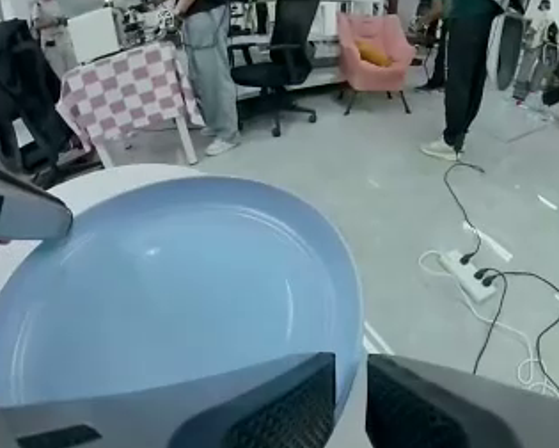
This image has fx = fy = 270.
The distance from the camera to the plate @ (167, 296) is 17.4 centimetres.
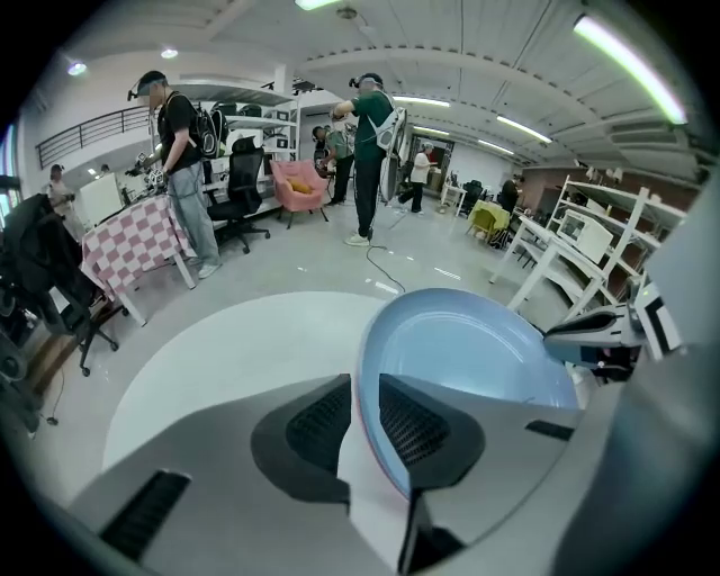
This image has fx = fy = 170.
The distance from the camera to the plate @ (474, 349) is 16.4 centimetres.
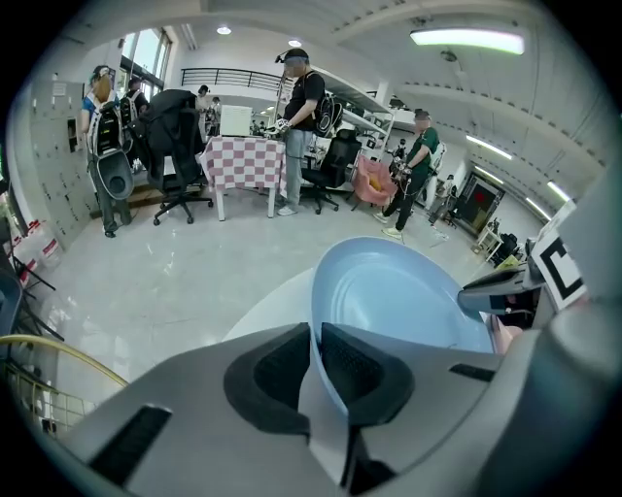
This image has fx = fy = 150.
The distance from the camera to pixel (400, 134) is 408.1 centimetres.
